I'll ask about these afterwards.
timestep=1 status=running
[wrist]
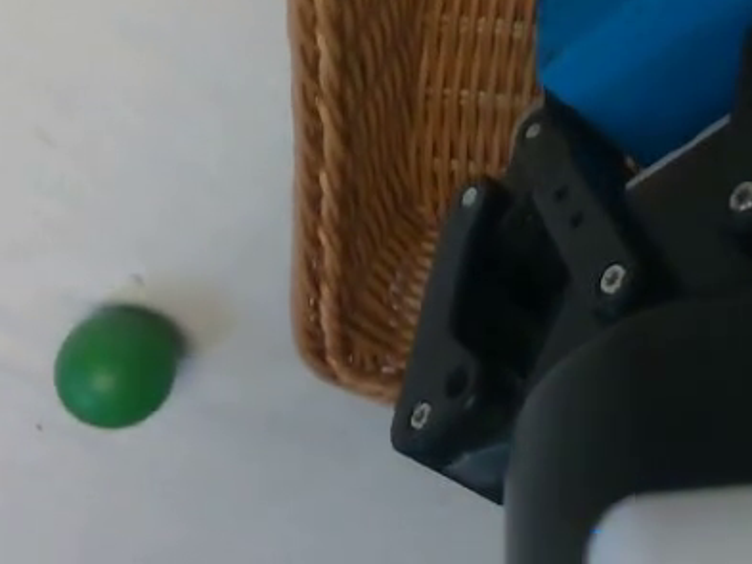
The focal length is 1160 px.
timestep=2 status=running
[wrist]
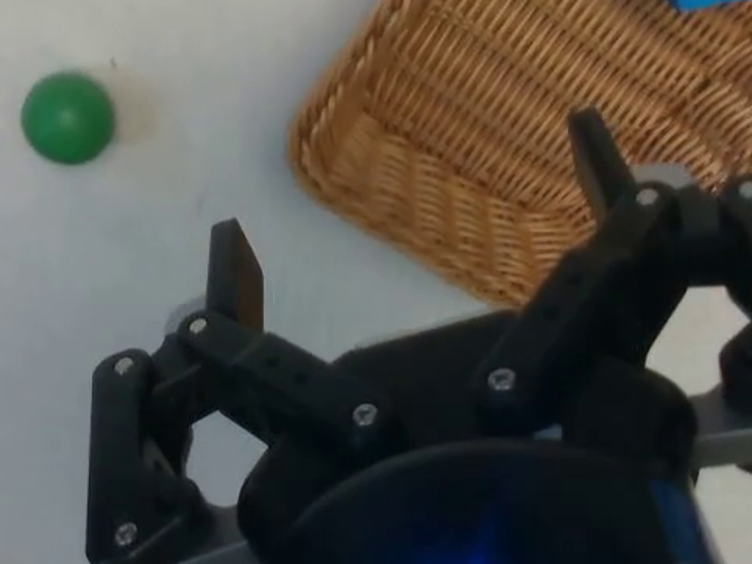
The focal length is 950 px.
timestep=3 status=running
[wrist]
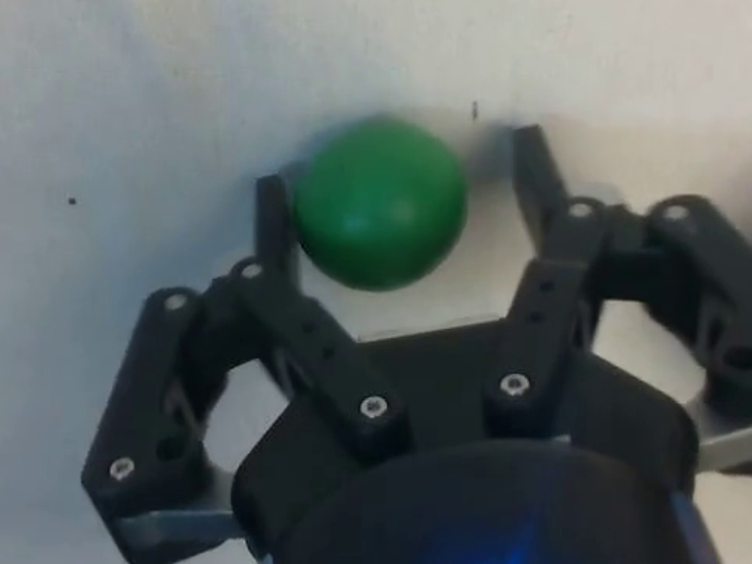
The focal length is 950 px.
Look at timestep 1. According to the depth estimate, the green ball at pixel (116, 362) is 428 mm from the camera.
